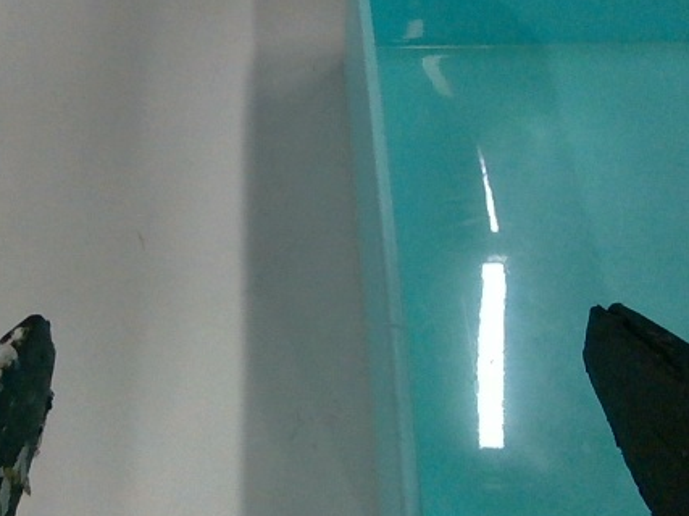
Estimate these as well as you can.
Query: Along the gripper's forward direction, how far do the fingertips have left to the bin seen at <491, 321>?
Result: Around 4.4 in to go.
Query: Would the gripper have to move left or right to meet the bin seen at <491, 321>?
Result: Right, as far as I can tell.
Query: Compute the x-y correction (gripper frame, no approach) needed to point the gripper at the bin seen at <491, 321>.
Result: Move the gripper 3.0 in to the right and 3.9 in down.
